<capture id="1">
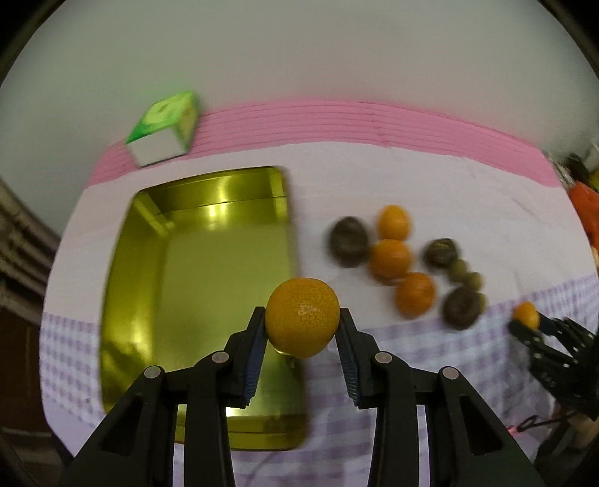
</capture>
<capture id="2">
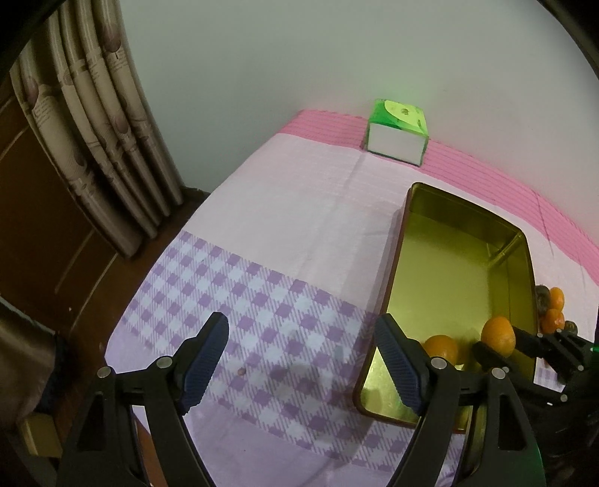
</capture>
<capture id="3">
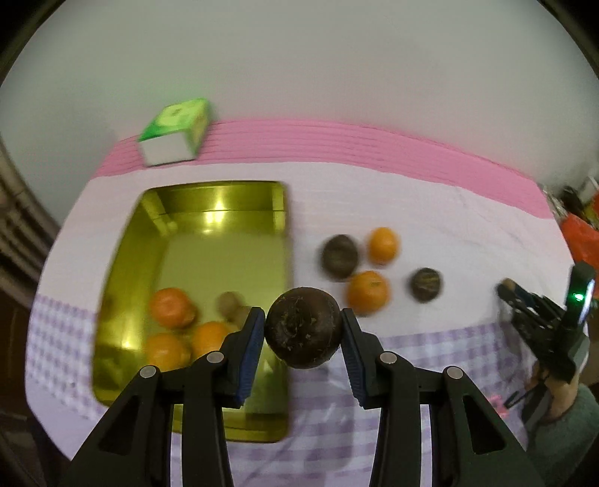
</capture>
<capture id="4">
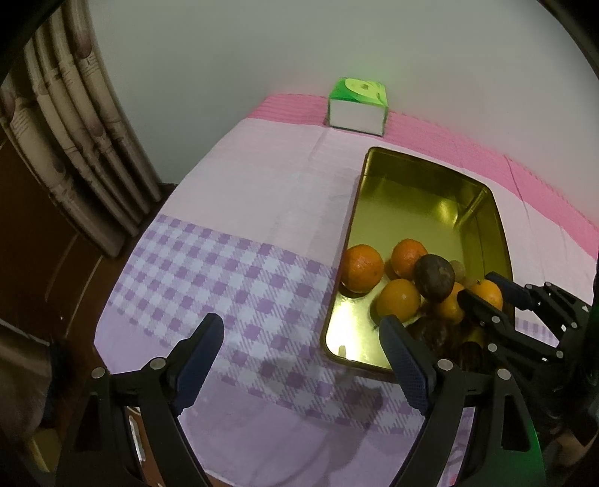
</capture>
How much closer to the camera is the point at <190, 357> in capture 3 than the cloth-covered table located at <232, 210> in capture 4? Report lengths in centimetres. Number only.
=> 8.7
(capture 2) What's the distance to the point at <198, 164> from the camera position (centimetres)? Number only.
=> 79.1
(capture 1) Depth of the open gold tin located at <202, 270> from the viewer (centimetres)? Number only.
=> 21.2
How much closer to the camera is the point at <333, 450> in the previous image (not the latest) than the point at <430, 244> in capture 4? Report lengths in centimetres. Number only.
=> 8.4
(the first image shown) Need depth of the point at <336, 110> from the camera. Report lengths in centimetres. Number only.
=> 33.6
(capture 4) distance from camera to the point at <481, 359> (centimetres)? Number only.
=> 14.1
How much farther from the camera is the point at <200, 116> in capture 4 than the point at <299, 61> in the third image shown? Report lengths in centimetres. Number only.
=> 26.0
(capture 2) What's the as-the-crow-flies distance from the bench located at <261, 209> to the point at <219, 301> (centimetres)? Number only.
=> 12.2
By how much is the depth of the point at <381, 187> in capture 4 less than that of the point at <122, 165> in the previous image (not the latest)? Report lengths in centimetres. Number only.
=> 5.0
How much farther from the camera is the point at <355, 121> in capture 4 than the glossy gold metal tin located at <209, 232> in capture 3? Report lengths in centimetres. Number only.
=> 7.7
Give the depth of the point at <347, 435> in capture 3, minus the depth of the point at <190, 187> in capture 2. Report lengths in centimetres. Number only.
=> -80.6
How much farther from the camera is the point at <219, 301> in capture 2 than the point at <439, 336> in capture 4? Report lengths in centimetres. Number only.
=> 6.0
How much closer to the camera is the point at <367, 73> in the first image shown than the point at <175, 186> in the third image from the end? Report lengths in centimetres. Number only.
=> 60.6
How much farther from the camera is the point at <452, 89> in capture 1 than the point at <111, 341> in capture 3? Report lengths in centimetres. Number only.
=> 14.8
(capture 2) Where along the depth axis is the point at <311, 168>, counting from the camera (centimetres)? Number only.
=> 31.4
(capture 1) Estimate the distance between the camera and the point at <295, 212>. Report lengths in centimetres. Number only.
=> 24.2
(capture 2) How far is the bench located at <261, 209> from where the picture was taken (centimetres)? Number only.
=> 27.2
